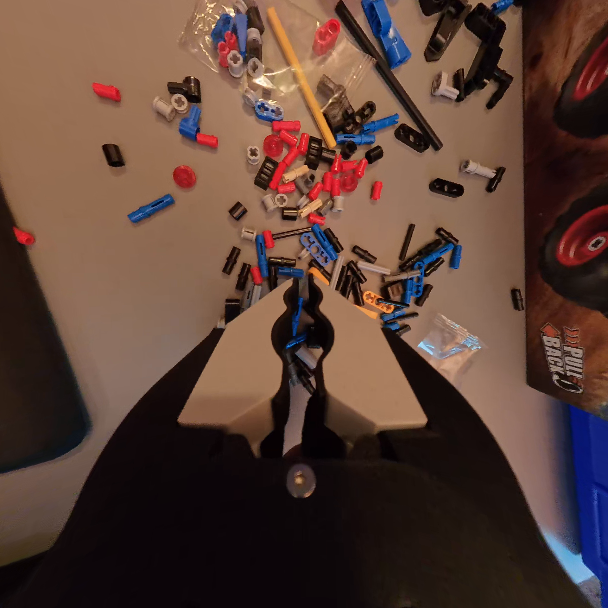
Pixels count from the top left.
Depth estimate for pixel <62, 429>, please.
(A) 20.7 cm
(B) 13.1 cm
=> (B) 13.1 cm
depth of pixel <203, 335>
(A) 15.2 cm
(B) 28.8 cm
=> (A) 15.2 cm
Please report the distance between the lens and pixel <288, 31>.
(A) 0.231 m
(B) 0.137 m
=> (B) 0.137 m
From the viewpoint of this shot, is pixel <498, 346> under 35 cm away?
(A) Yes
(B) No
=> (A) Yes
